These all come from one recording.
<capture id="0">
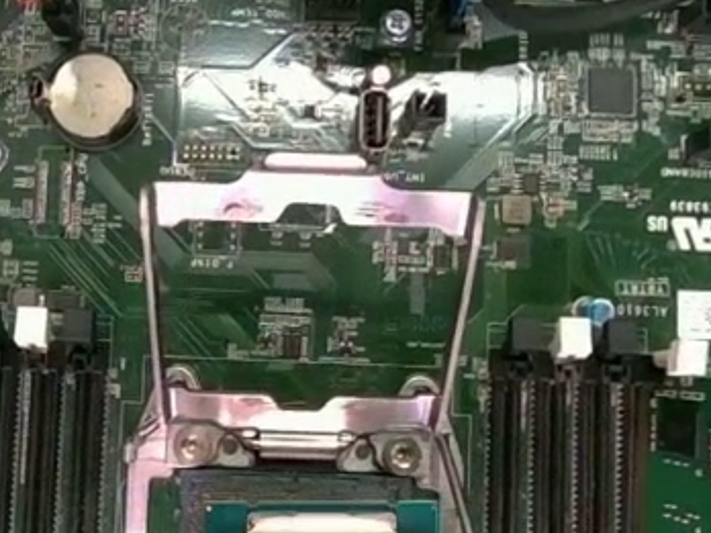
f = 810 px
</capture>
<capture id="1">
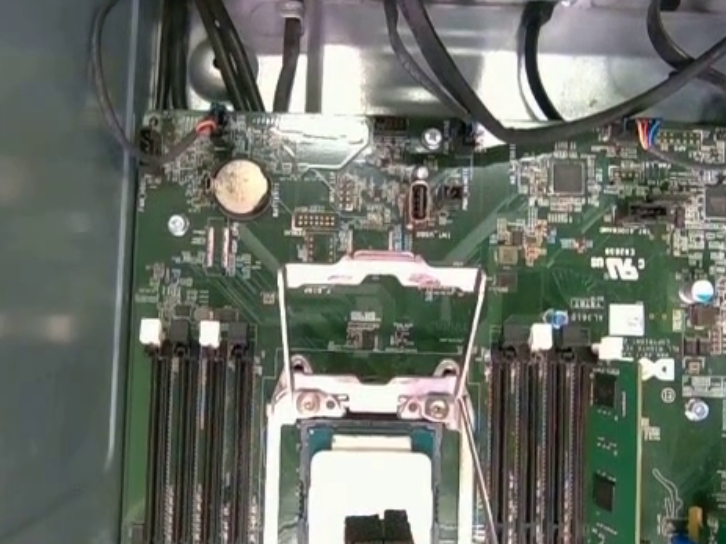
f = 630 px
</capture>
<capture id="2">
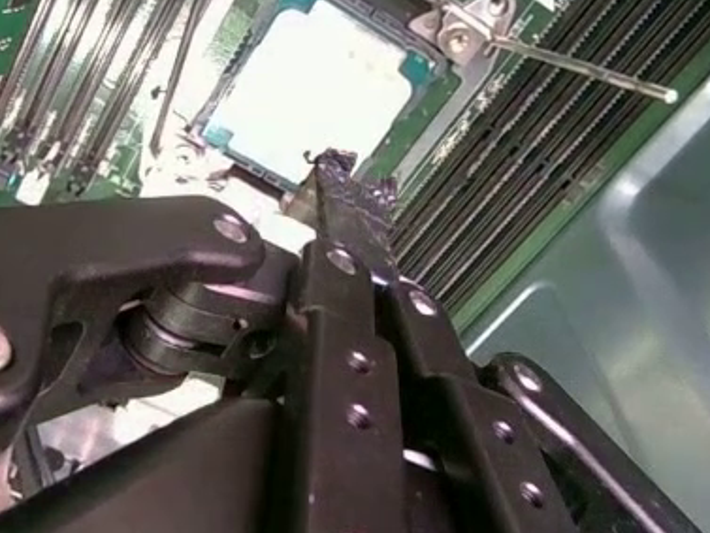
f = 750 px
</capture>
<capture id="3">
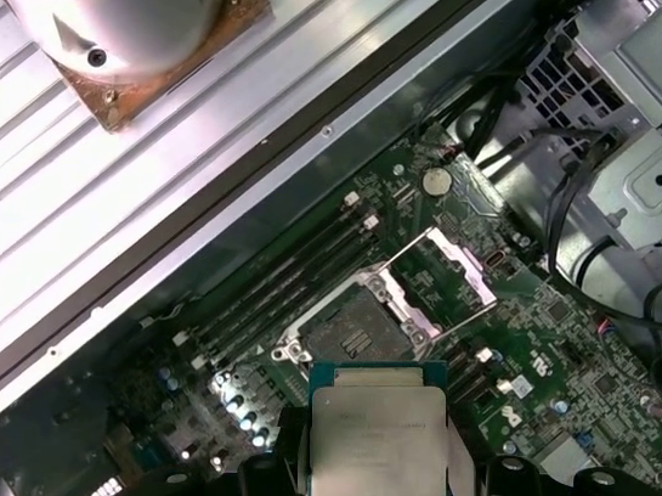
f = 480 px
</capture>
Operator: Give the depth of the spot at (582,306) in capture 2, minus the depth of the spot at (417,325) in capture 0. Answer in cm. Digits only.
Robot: 3.4
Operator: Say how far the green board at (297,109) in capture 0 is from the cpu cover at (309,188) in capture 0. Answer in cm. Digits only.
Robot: 5.5
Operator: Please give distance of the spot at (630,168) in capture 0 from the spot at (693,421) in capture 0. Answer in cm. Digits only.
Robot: 6.2
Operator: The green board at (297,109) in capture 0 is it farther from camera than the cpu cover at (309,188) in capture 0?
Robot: Yes.
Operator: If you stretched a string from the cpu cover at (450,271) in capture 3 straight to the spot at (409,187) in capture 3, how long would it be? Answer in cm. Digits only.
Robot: 6.5
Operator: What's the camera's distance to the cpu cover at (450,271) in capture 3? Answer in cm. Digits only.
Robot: 33.2
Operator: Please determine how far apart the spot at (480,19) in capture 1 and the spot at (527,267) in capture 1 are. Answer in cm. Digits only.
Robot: 10.5
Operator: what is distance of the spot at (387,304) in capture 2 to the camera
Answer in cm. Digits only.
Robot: 12.6
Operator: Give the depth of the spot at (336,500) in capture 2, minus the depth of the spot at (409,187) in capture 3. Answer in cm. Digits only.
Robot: -26.7
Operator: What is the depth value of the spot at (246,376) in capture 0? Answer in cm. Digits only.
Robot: 18.4
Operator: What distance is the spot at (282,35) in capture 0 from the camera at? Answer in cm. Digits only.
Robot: 19.4
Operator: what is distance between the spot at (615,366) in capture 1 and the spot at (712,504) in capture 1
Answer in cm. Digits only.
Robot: 7.2
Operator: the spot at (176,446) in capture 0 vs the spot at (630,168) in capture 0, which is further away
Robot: spot at (630,168) in capture 0
